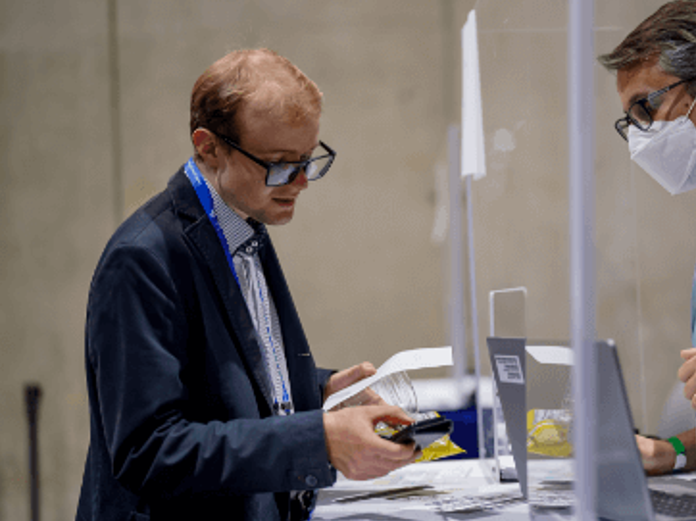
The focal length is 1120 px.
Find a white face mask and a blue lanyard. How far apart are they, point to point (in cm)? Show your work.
White face mask: at (673, 150), depth ≈ 147.0 cm
Blue lanyard: at (231, 264), depth ≈ 152.7 cm
Gap in the image plane ≈ 61.3 cm
Depth gap = 152.7 − 147.0 = 5.7 cm
Total distance = √(gap in the image plane² + depth gap²) = √(61.3² + 5.7²) = 61.6 cm
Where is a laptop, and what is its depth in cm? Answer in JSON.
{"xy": [631, 477], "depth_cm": 110.2}
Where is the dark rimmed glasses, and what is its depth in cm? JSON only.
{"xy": [289, 170], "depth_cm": 160.2}
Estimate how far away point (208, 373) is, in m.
1.450
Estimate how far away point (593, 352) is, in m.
1.095
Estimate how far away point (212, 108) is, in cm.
159.0
